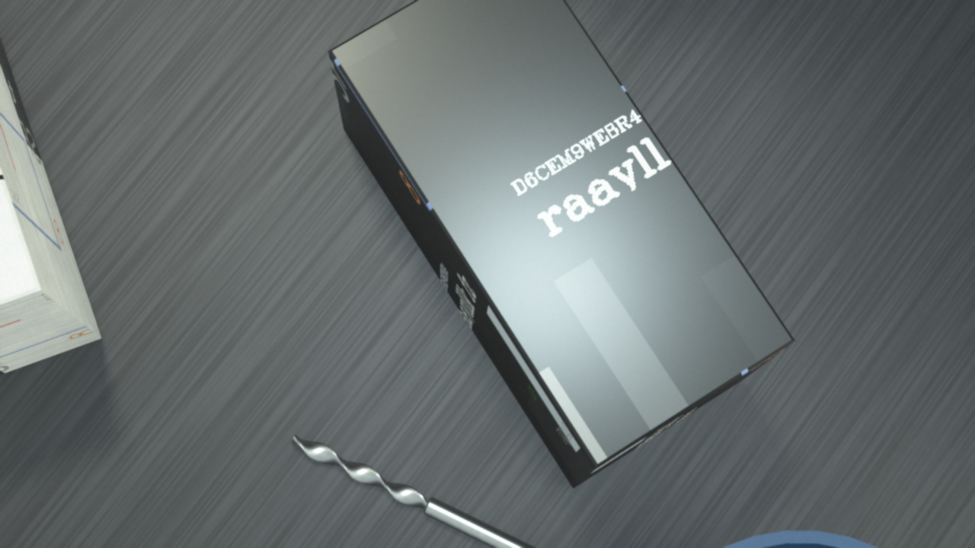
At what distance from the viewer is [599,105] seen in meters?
0.414

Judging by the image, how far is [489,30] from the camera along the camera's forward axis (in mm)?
418

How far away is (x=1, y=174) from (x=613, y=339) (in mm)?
159

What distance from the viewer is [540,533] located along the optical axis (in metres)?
0.463

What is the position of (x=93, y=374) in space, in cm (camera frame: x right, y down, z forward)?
(-11.5, 2.9, 46.8)

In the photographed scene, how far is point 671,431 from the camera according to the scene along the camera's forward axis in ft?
1.542

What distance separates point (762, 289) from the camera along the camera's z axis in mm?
479

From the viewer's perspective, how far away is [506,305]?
1.323ft

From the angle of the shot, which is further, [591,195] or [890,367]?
[890,367]

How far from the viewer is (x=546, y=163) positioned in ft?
1.348

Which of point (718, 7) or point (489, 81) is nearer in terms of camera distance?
point (489, 81)

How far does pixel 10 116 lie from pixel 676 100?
0.641 ft

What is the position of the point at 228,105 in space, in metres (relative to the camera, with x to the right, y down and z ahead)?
(-0.078, -0.051, 0.486)

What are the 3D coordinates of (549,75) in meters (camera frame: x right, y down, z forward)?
(0.016, -0.051, 0.416)

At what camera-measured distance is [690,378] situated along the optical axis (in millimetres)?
401

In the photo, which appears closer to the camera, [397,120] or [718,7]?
[397,120]

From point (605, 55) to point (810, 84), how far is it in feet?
0.207

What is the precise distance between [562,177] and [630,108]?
26 millimetres

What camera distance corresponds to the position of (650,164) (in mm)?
412

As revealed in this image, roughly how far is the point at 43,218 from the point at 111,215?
36 mm

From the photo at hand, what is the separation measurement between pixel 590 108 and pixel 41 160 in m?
0.172
